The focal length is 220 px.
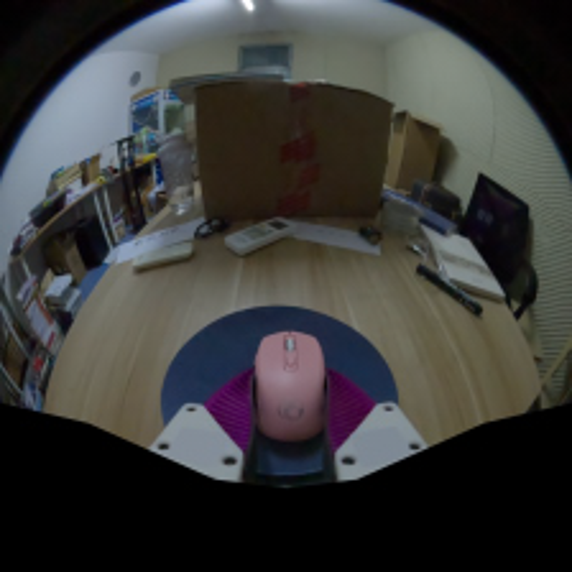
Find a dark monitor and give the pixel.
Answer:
(501,218)

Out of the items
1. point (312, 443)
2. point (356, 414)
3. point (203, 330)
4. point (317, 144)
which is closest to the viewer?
point (356, 414)

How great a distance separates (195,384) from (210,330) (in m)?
0.07

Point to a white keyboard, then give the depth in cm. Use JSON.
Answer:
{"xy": [259, 236], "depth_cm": 38.1}

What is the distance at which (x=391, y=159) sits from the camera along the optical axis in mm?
1865

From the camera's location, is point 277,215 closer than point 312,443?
No

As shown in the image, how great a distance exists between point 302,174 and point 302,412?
42.1 cm

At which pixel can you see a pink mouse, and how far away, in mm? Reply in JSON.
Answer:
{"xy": [292, 384], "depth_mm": 133}

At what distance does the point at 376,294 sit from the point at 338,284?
5.7 centimetres

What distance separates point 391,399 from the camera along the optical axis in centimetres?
17.5

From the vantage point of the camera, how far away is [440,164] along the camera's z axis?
1.57 m

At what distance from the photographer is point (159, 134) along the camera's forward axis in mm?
2195

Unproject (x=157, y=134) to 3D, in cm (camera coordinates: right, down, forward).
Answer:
(-183.7, -214.9, 218.1)

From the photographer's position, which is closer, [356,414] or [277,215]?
[356,414]

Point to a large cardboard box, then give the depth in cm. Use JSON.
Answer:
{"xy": [287, 149], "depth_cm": 37.6}

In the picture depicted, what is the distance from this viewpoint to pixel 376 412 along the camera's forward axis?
0.315 ft

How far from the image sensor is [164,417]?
155 millimetres

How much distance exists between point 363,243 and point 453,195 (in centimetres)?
167.1

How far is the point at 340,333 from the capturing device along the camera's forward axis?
0.787 ft

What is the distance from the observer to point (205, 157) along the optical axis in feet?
1.19

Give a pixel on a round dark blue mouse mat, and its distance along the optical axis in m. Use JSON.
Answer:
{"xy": [200, 366], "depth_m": 0.203}

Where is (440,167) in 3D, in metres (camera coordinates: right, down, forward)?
(1.549, -1.188, 1.586)
